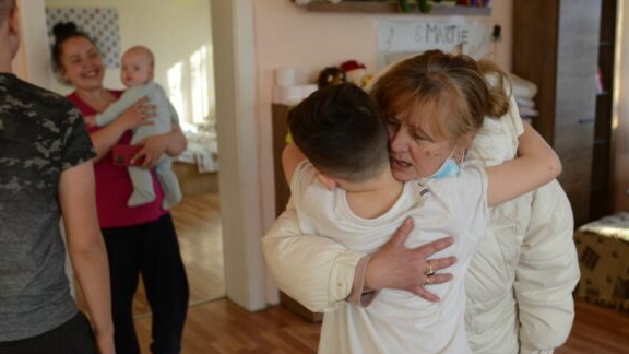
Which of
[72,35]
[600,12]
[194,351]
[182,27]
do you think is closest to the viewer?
[72,35]

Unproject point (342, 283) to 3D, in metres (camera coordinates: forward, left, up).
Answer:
(1.05, -0.04, -0.16)

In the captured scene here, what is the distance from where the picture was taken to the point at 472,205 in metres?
1.14

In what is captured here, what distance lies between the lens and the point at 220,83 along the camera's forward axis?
3.60 meters

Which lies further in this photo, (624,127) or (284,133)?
(624,127)

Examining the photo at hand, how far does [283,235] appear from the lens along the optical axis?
114cm

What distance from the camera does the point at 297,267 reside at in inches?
42.6

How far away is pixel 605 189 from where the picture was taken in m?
4.75

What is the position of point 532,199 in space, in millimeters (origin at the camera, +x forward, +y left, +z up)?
(1332, -424, -44)

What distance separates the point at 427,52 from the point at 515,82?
10.8ft

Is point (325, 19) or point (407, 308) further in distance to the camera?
point (325, 19)

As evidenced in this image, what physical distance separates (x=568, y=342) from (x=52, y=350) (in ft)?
8.48

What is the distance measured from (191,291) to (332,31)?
1.67 meters

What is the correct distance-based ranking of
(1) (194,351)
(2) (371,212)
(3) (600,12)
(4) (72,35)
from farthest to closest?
(3) (600,12)
(1) (194,351)
(4) (72,35)
(2) (371,212)

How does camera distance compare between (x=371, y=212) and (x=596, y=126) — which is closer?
(x=371, y=212)

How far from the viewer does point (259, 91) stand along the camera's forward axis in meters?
3.53

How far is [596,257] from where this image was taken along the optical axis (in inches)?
146

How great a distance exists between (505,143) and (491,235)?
0.58 ft

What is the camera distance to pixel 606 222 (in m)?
3.80

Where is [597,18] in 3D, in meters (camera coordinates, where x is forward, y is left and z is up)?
(4.39, -1.81, 1.01)

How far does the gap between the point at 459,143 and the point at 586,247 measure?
2.91m

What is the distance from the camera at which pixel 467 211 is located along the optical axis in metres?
1.14

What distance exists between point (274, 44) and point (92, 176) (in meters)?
2.25
